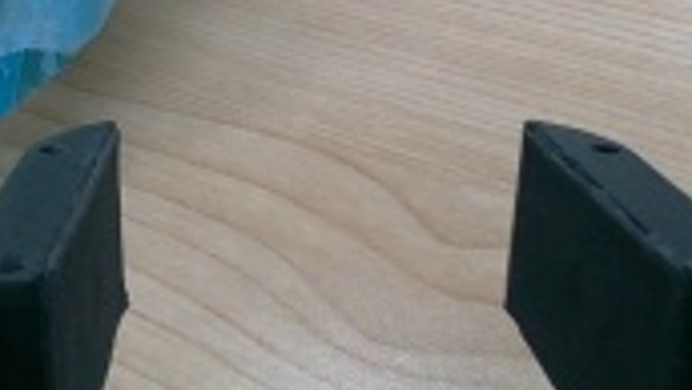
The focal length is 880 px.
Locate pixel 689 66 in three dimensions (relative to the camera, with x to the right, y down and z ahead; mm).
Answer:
(72, -28, 194)

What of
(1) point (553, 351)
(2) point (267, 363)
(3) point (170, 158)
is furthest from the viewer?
(3) point (170, 158)

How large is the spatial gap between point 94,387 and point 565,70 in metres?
0.139

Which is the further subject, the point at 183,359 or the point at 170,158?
the point at 170,158

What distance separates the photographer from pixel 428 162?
18.4cm

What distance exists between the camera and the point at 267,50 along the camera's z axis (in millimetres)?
213

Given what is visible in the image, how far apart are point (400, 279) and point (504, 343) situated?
0.073 ft

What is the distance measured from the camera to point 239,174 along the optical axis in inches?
7.37

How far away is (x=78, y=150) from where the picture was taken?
96 mm

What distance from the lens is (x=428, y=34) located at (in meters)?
0.210

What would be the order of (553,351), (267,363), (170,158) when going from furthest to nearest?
(170,158) → (267,363) → (553,351)

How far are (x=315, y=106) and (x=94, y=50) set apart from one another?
65 mm

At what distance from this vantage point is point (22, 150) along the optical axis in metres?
0.199

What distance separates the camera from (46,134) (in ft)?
0.661

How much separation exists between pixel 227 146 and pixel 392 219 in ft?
0.138

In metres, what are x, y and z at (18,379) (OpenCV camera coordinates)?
(-0.027, 0.016, 0.071)

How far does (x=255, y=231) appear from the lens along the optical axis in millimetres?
177

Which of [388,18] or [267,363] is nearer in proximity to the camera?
[267,363]

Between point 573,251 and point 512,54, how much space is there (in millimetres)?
116

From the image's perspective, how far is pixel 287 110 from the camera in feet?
0.650

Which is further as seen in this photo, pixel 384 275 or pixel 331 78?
pixel 331 78

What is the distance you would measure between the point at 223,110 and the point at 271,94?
12 millimetres

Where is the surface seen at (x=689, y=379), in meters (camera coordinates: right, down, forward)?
(0.028, 0.015, 0.077)
